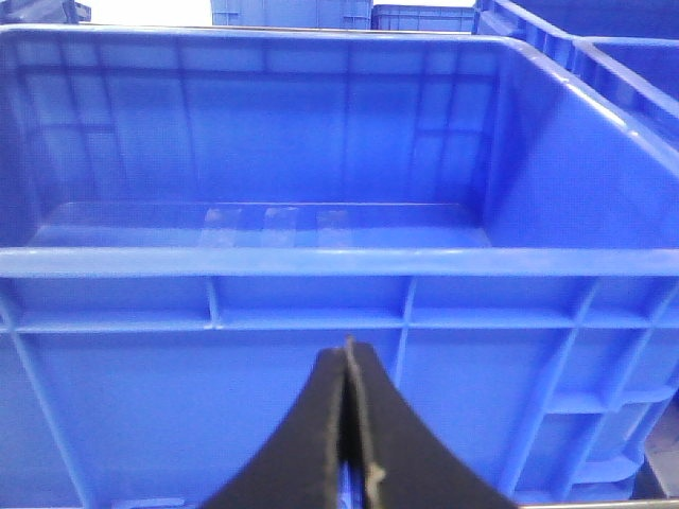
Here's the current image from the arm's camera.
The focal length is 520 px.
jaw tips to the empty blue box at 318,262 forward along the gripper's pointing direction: 5.7 centimetres.
